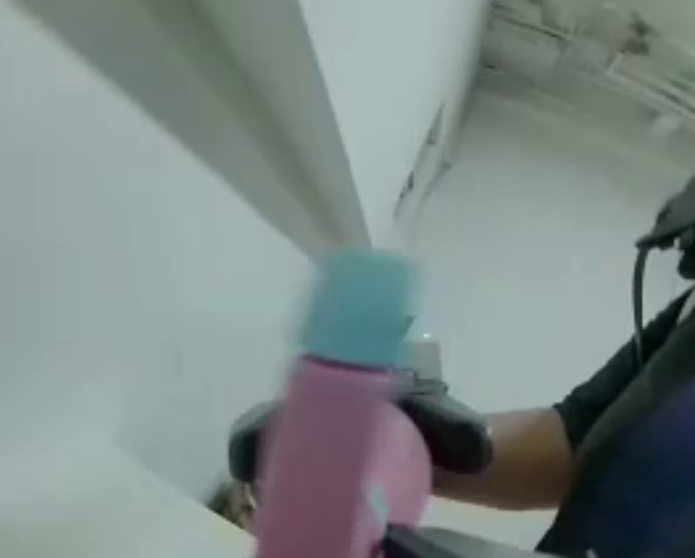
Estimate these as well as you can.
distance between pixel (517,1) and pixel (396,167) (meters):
1.38
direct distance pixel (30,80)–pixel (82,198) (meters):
0.14
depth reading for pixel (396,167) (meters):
1.25
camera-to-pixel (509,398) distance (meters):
2.20
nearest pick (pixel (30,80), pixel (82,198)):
pixel (30,80)
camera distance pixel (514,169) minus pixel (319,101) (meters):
1.83
